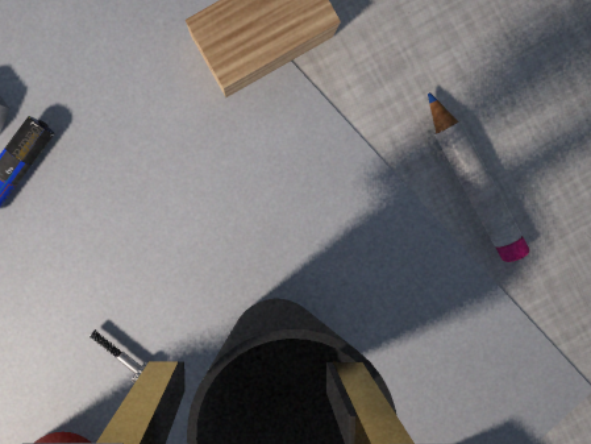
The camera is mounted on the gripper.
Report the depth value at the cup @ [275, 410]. 8.7 in
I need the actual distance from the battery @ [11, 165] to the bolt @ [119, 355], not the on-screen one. 4.2 in
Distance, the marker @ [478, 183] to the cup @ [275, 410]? 5.7 in
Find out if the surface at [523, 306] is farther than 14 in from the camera No
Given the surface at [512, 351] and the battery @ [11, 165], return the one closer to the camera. The battery @ [11, 165]
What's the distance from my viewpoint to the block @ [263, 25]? 8.5 in
